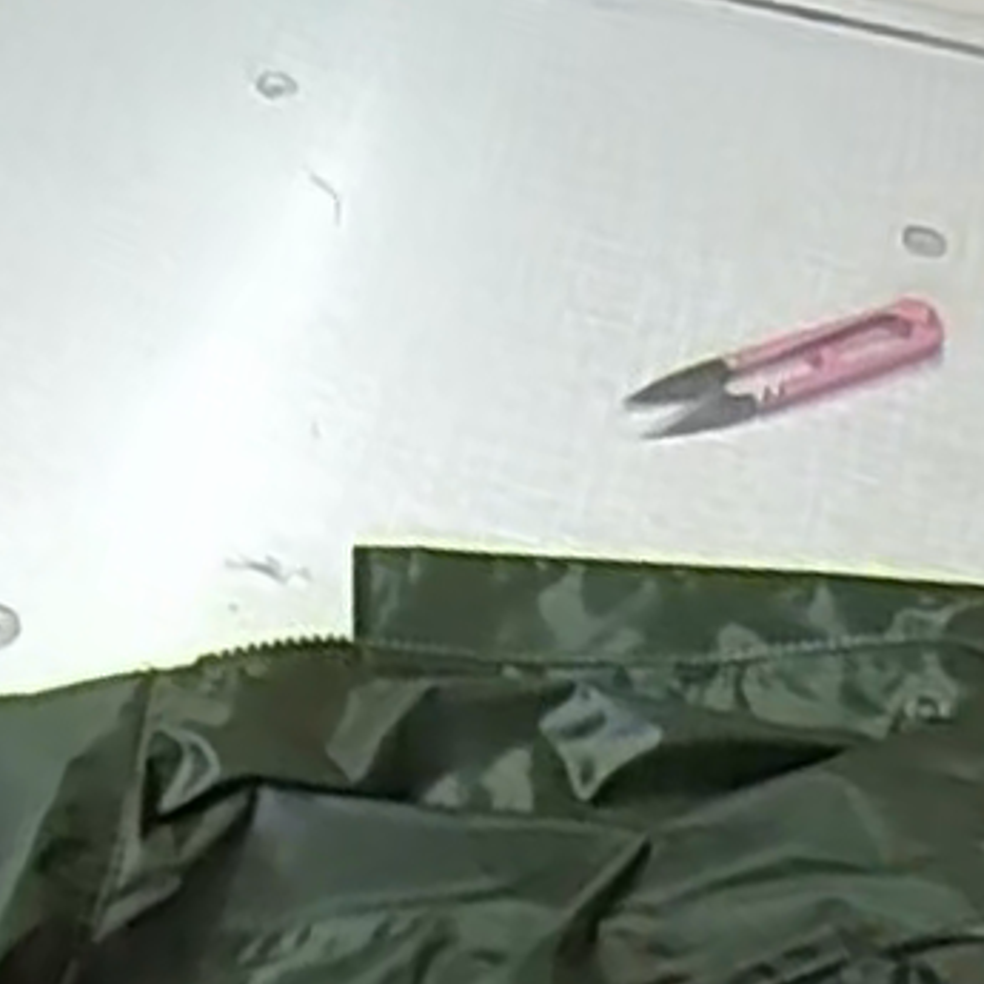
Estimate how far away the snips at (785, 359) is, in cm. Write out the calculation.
Edge pixels: (631, 418), (944, 325)
Actual size ≈ 9.9 cm
Size in the image = √((944 - 631)² + (418 - 325)²) = 327 px
Focal length ≈ 1920 px
Distance = focal length · actual size / size in the image = 1920 · 9.9 / 327 = 58.1 cm
